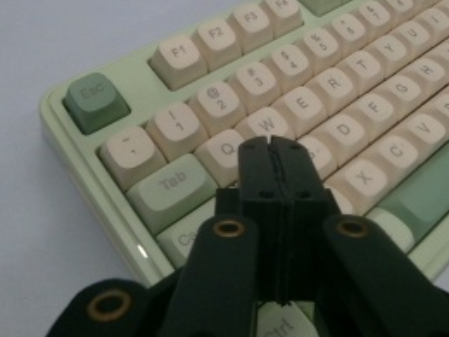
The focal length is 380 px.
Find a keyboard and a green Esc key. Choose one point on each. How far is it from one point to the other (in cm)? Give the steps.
Keyboard: pixel (408, 61), depth ≈ 17.5 cm
Green Esc key: pixel (95, 106), depth ≈ 13.4 cm
Gap in the image plane ≈ 13.4 cm
Depth gap = 17.5 - 13.4 = 4.1 cm
Distance = sqrt(gap in the image plane^2 + depth gap^2) = sqrt(13.4^2 + 4.1^2) = 14.0 cm
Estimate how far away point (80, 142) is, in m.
0.136
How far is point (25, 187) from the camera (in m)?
0.156
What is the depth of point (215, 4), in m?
0.230
